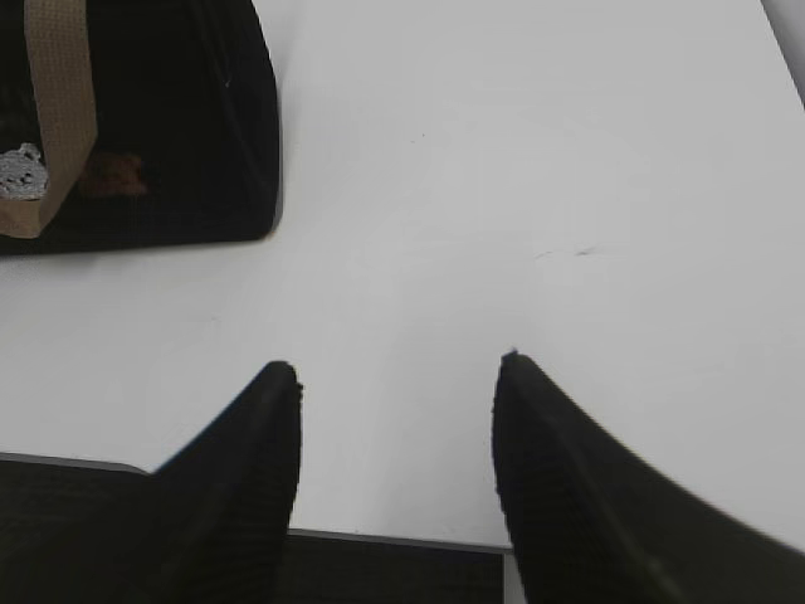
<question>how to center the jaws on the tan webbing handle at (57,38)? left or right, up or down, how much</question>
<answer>Go 146 mm left and 57 mm up.</answer>
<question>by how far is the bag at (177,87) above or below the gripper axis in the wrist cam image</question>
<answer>That's 32 mm up, gripper frame.</answer>
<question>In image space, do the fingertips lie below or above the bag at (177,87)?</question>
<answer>The fingertips appear below the bag at (177,87) in the image.</answer>
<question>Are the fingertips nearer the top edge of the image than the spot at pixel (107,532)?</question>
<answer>Yes.</answer>
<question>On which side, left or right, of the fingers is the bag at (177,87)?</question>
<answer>Pretty sure it's left.</answer>
